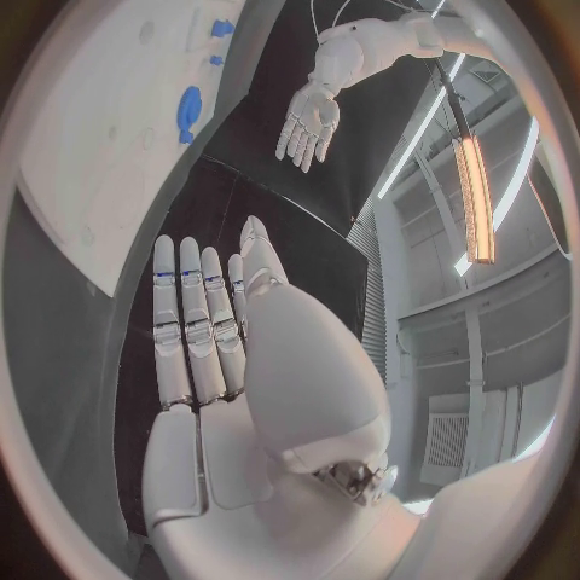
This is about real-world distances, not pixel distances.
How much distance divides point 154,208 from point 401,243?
2767 mm

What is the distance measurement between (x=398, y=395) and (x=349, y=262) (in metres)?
1.264

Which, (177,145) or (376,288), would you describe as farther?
(376,288)

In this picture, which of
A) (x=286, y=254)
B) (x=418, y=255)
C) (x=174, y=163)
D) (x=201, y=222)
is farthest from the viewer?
(x=418, y=255)

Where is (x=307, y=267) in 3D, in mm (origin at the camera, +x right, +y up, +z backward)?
(133, 100, -935)

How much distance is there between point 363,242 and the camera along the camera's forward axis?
1.526 metres

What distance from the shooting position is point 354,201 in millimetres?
1104

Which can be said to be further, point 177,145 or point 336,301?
point 336,301

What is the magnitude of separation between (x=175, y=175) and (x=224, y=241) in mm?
517

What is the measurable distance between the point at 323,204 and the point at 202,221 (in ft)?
2.601

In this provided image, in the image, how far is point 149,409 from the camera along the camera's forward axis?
1.505 ft

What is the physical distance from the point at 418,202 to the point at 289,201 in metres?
2.412

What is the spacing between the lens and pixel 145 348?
1.672 feet

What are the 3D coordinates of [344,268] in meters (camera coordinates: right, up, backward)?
(0.412, 0.112, -1.070)

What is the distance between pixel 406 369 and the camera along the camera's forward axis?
57.24 inches

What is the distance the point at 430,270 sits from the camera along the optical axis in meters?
1.730

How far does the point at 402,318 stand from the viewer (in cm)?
157.4

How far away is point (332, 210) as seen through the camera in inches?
44.38

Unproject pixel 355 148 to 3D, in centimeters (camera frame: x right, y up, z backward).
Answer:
(46.3, 73.5, -85.3)

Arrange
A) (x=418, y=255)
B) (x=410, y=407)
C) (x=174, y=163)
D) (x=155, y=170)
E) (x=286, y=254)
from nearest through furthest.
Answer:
(x=155, y=170)
(x=174, y=163)
(x=286, y=254)
(x=410, y=407)
(x=418, y=255)

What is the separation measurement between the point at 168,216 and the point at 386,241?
7.172 feet

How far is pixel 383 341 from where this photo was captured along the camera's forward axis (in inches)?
52.97
